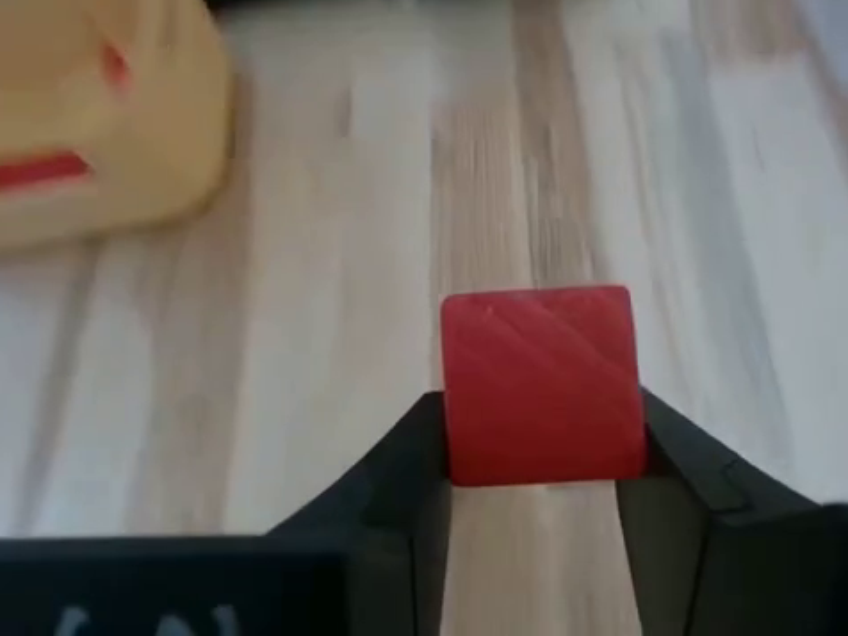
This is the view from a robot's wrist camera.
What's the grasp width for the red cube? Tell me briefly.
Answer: The red cube measures 2.9 cm across.
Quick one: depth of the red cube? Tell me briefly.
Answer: The estimated depth of the red cube from the camera is 8.7 cm.
